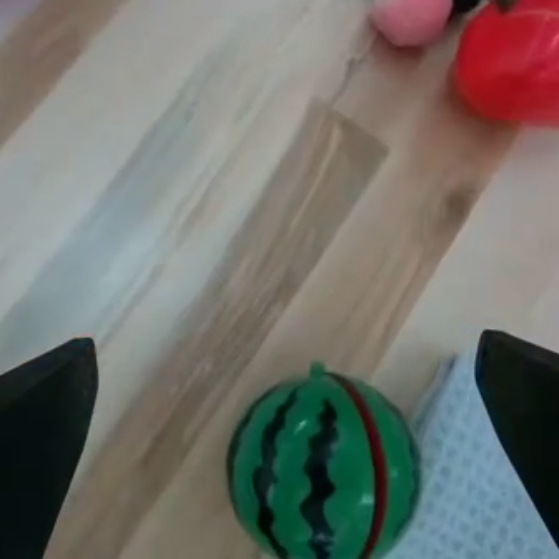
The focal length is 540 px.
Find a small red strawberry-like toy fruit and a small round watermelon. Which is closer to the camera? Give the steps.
Small red strawberry-like toy fruit: at (534, 75), depth ≈ 21.0 cm
Small round watermelon: at (323, 451), depth ≈ 16.5 cm
Compare the depths: 16.5 < 21.0
Closer: small round watermelon
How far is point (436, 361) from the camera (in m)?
0.229
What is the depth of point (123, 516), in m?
0.205
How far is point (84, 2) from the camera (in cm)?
23.7
